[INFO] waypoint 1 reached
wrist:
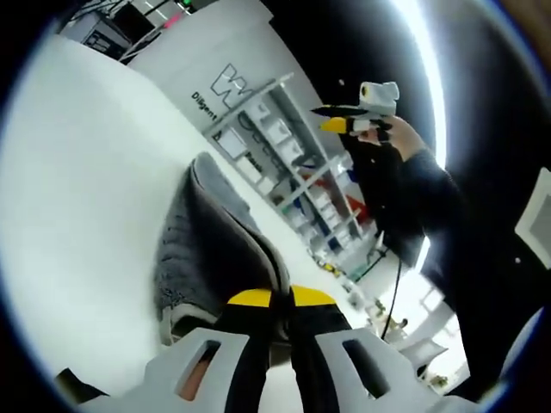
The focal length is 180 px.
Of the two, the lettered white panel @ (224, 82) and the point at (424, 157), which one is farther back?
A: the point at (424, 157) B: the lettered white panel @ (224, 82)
B

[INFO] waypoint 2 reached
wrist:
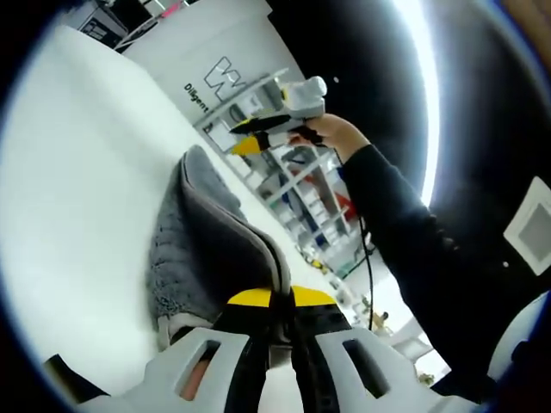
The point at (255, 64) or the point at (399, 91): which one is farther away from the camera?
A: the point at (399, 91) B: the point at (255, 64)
B

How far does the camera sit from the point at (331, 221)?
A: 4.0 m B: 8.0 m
A

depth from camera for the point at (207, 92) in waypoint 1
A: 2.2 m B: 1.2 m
A

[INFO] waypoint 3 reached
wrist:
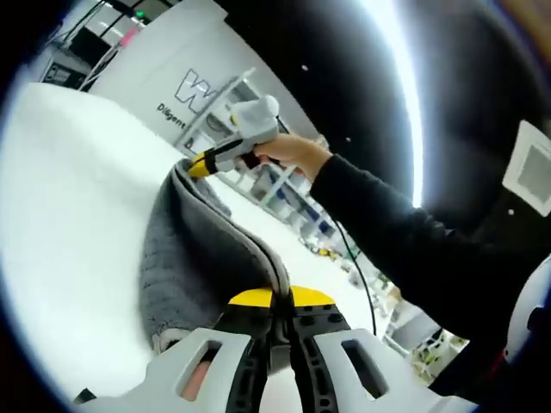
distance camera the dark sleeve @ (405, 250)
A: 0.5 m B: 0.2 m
B

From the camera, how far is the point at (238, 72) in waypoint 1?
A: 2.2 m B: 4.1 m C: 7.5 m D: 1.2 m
A

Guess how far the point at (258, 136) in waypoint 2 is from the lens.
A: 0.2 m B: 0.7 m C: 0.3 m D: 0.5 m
C

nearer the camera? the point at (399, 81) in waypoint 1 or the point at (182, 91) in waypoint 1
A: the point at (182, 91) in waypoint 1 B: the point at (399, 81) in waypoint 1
B

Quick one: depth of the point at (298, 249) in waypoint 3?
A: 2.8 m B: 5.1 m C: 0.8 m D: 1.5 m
C

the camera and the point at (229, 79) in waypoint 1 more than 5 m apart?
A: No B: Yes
A

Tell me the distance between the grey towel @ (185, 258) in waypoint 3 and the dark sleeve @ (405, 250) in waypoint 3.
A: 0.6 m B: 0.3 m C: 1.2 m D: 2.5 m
B

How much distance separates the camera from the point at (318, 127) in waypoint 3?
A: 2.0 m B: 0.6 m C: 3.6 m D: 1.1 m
C

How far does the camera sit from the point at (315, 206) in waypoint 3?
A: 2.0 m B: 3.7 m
B

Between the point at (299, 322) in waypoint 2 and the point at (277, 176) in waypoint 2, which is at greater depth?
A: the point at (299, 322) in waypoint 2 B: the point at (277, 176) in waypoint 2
B

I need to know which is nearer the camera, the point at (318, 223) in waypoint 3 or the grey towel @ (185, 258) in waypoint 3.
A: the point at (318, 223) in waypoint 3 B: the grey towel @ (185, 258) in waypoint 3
B

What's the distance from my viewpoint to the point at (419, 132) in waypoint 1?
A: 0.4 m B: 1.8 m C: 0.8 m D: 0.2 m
B

